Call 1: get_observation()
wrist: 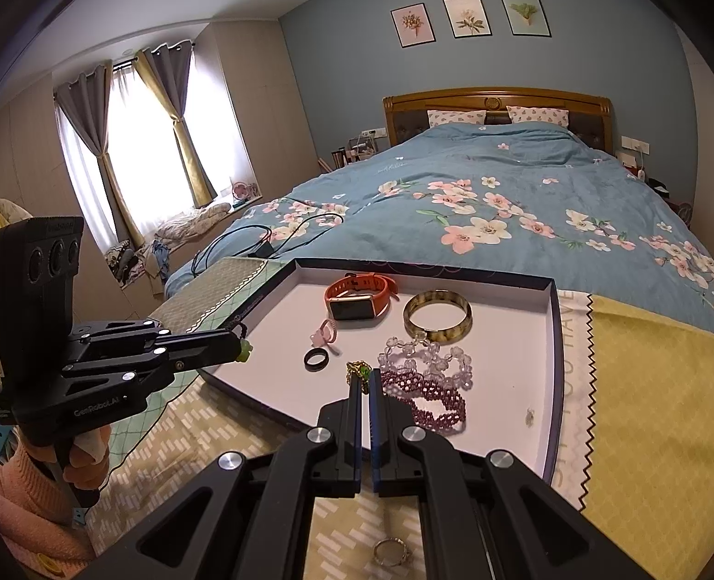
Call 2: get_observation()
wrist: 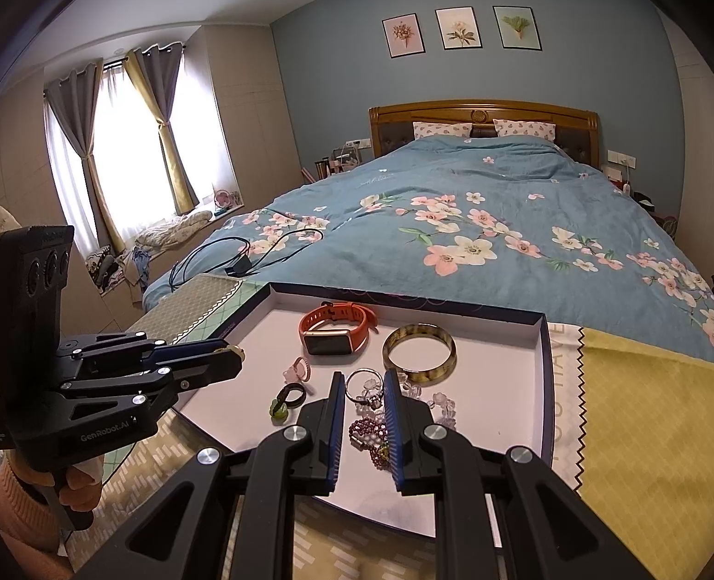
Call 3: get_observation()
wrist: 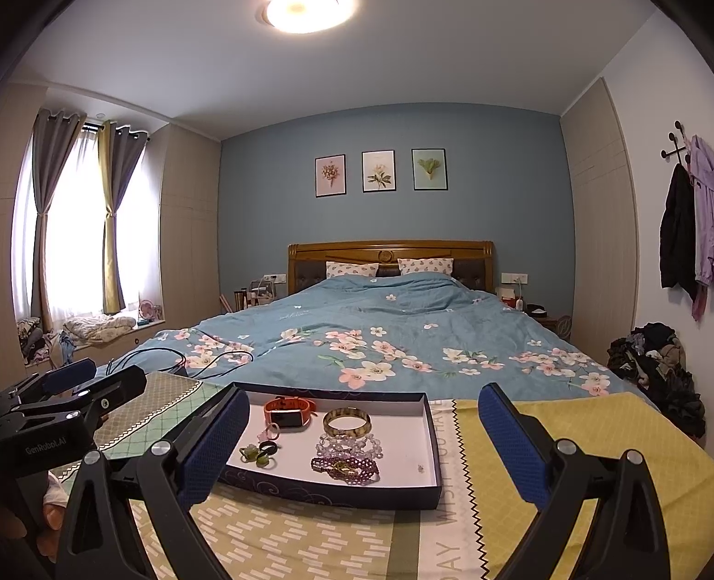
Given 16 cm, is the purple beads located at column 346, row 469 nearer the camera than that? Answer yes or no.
no
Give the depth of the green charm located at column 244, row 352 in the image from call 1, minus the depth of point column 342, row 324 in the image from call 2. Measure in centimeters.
-12
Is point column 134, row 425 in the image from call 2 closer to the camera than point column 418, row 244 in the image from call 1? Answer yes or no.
yes
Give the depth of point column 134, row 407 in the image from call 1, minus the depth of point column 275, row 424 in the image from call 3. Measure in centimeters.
-23
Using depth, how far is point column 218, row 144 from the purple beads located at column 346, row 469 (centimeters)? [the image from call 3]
349
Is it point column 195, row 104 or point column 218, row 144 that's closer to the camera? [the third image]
point column 195, row 104
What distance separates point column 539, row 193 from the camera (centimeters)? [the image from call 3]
207
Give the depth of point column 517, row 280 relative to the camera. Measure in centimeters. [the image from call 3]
220
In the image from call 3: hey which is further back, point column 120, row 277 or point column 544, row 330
point column 120, row 277
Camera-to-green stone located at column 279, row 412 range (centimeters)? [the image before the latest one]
20
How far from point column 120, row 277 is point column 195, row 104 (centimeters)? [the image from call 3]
170
